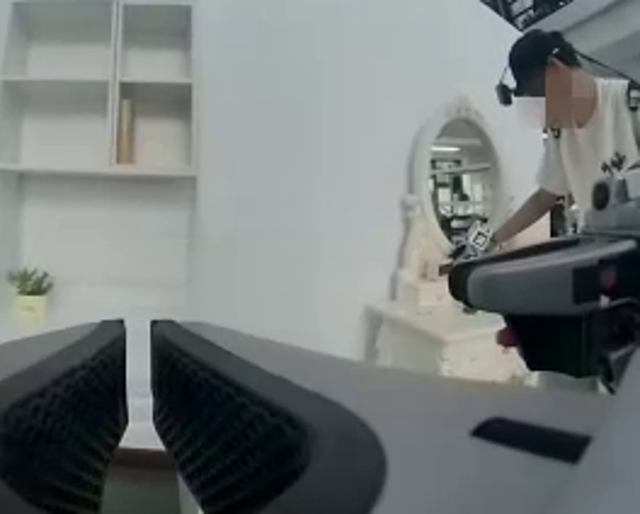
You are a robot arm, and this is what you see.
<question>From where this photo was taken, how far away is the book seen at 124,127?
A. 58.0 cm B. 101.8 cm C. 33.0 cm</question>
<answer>B</answer>
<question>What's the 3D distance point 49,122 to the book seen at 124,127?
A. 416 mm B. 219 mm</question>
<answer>A</answer>
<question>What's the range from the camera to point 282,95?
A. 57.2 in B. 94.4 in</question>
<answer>A</answer>
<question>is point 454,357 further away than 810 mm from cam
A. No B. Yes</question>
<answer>B</answer>
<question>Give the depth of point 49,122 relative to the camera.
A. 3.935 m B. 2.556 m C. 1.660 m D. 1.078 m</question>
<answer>D</answer>
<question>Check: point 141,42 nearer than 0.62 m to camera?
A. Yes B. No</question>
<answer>B</answer>
